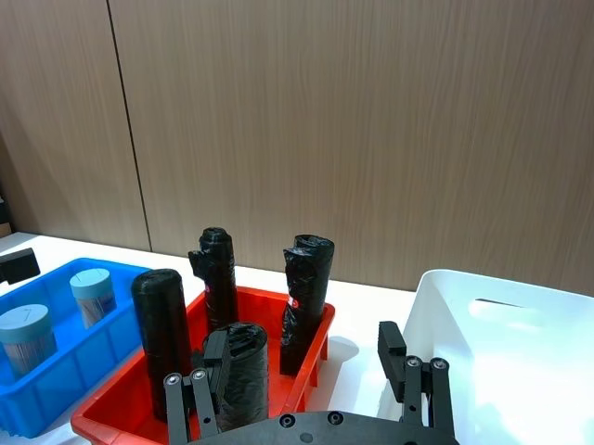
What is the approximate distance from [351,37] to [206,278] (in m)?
0.379

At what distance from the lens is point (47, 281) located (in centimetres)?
52.2

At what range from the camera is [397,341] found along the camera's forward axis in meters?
0.149

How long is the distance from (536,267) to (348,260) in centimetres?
28.3

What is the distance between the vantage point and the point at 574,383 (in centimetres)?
40.0

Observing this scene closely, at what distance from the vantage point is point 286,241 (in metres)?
0.656

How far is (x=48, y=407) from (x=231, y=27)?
541 mm

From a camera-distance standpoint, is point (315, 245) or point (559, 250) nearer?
point (315, 245)

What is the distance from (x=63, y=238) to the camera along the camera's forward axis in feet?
2.697

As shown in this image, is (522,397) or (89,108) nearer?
(522,397)

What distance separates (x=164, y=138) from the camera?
0.654 metres

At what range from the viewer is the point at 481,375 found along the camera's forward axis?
433 millimetres

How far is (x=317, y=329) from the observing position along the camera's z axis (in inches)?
16.36

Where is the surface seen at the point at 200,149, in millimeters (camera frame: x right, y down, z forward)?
(-165, -129, 640)

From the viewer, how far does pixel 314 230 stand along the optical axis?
63.0 cm

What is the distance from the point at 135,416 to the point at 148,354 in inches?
2.90

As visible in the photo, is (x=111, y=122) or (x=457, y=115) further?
(x=111, y=122)

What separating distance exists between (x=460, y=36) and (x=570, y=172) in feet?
0.756

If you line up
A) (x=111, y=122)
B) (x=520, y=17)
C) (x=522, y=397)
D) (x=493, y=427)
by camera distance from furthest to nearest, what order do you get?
(x=111, y=122) > (x=520, y=17) > (x=522, y=397) > (x=493, y=427)

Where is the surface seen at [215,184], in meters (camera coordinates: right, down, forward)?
(-0.142, -0.070, 0.655)

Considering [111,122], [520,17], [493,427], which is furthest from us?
[111,122]

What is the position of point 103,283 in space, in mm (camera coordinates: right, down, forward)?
(-257, 81, 487)

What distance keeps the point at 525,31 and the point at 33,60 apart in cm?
79.6
